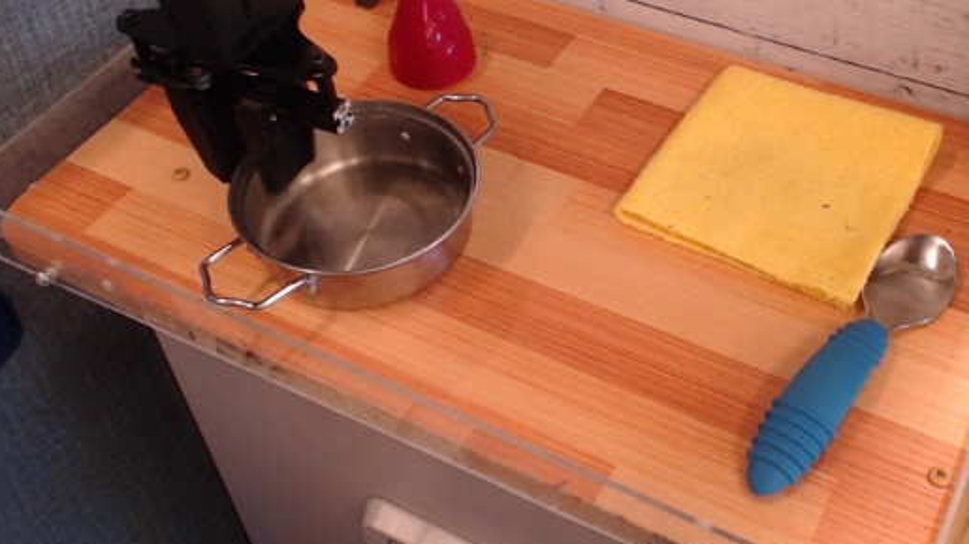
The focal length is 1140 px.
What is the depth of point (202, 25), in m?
0.42
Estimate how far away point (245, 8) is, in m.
0.42
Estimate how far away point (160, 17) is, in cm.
45.3
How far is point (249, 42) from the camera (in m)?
0.43
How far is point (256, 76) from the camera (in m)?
0.45
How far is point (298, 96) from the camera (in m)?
0.43
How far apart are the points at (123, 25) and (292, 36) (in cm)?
7.4
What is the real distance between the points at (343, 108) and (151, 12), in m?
0.09
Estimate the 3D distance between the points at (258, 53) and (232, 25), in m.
0.01
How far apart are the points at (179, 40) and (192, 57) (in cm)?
0.9
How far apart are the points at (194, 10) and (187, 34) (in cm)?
1.5
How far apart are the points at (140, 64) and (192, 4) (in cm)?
6.6
